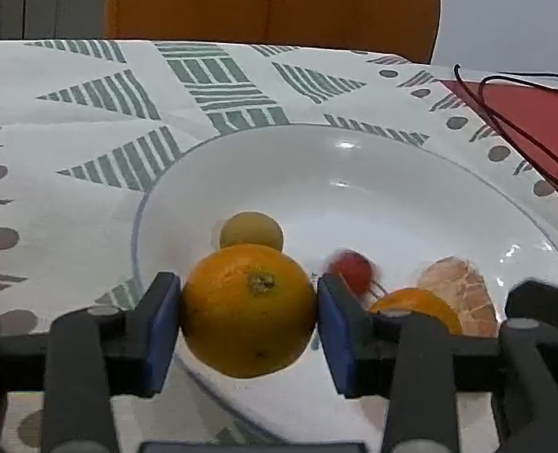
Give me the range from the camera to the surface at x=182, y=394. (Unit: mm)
210 millimetres
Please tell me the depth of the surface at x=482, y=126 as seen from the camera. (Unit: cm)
42.0 centimetres
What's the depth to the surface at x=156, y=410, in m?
0.202 metres
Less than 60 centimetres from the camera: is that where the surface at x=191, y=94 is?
yes
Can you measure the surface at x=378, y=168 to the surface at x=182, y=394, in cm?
16.7 centimetres
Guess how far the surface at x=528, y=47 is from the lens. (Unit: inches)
38.8 inches
